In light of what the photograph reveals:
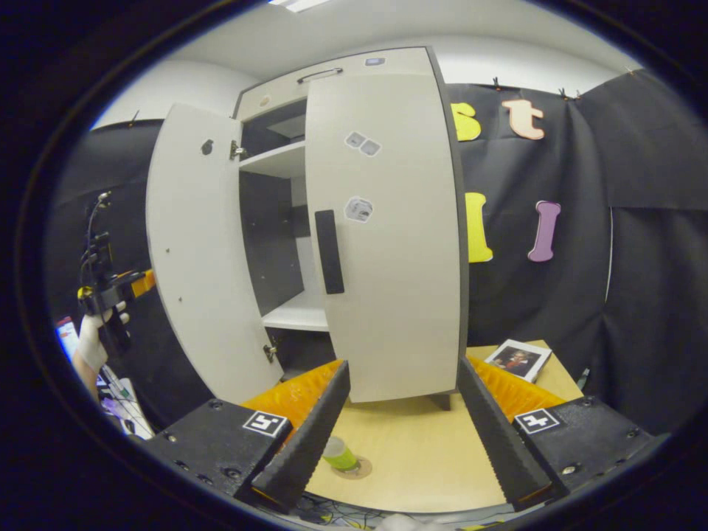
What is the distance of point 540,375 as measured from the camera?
49.1cm

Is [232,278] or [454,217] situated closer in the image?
[454,217]

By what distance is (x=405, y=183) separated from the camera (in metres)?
0.352

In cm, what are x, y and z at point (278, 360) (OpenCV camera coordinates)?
(-23.7, 31.3, 62.9)

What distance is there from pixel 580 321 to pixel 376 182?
1.151 meters

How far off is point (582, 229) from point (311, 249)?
3.531 feet

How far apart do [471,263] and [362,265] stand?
672mm

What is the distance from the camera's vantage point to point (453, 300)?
389 millimetres

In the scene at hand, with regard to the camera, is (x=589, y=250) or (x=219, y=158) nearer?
(x=219, y=158)

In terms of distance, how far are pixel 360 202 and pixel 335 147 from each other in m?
0.118

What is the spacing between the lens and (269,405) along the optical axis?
0.087 meters

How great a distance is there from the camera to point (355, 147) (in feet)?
1.128

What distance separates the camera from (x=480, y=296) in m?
0.894

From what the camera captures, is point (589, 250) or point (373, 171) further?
point (589, 250)

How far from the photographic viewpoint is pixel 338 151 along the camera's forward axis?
34.7 centimetres

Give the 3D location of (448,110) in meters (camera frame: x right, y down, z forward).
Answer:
(0.151, -0.321, 0.314)

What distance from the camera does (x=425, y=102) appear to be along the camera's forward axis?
312mm

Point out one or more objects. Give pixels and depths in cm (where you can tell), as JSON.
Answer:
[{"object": "tabletop", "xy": [411, 450]}, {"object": "cabinet", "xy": [381, 236], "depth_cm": 37.3}, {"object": "picture card", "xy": [518, 361], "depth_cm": 51.6}, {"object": "coaster", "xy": [355, 467]}]
